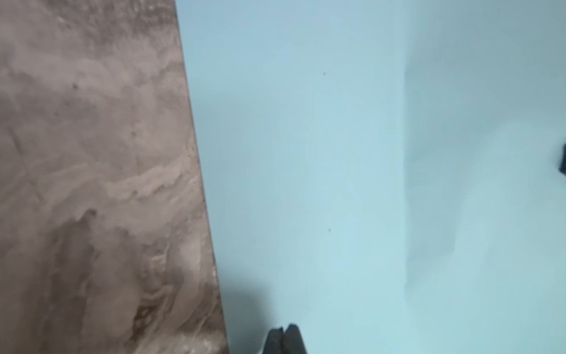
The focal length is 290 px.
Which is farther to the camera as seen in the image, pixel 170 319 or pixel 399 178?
pixel 399 178

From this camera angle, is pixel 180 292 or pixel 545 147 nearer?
pixel 180 292

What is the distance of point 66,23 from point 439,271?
161mm

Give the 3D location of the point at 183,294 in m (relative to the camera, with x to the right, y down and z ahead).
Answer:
(-0.028, 0.031, 0.081)

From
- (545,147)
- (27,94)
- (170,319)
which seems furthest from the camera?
(545,147)

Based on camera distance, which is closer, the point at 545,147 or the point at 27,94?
the point at 27,94

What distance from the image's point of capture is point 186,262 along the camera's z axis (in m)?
0.081

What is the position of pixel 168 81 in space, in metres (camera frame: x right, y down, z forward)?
(-0.029, -0.023, 0.074)

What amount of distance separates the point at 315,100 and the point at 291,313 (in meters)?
0.071

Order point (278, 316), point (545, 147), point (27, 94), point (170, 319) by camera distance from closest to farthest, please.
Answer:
1. point (27, 94)
2. point (170, 319)
3. point (278, 316)
4. point (545, 147)

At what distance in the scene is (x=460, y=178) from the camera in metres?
0.127

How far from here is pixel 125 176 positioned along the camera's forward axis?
0.070 m

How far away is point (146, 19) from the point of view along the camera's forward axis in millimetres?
70

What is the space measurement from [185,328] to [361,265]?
0.224 feet

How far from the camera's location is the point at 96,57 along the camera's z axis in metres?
0.065

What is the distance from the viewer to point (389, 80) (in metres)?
0.107

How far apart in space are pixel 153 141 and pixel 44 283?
36 millimetres

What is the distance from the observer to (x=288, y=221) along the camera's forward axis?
0.324ft

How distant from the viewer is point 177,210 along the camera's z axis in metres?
0.078

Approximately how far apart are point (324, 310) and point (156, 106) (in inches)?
3.52

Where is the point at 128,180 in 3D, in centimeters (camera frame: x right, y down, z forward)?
(-3.8, 0.1, 7.0)

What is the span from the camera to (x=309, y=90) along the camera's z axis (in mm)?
93

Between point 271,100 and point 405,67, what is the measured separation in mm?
57
